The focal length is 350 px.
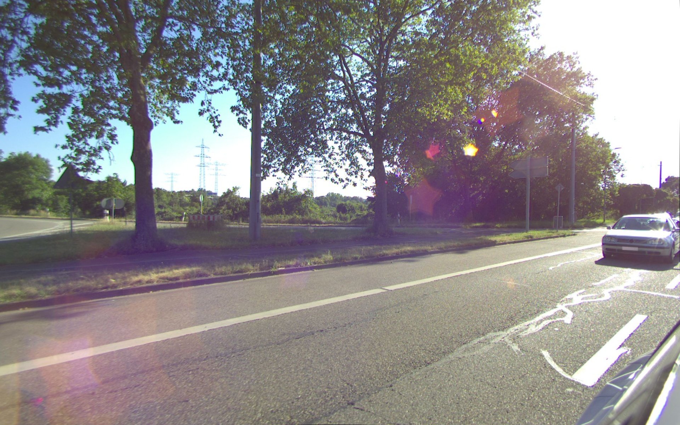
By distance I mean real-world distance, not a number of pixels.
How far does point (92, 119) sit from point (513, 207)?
160 feet

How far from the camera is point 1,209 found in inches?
1963

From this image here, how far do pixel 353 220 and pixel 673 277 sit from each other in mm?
27453

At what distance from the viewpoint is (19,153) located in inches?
1839

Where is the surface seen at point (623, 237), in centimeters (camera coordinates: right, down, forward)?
(899, 87, 1095)

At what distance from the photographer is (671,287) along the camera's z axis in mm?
6791

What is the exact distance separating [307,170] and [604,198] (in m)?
44.9

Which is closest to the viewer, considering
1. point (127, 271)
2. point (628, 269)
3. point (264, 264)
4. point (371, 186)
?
point (127, 271)

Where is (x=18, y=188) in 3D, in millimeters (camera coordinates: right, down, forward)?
(-41480, -2527, 46073)

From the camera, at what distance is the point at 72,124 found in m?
11.8

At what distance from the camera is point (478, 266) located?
30.3 feet

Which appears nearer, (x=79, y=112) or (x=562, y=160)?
(x=79, y=112)

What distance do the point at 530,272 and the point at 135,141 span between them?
38.1ft

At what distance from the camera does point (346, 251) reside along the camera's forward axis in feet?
34.7

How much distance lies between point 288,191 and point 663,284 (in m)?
36.0

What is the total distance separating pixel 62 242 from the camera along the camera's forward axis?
13185mm

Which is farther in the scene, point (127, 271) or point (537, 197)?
point (537, 197)

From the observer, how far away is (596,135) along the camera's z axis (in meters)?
39.1

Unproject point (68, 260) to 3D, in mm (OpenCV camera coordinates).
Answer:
(-6907, 1295, 9084)

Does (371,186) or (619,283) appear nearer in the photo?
(619,283)

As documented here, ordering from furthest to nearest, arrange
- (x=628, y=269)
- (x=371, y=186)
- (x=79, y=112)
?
(x=371, y=186)
(x=79, y=112)
(x=628, y=269)

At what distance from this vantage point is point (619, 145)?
41.2 metres

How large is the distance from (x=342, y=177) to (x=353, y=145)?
285cm
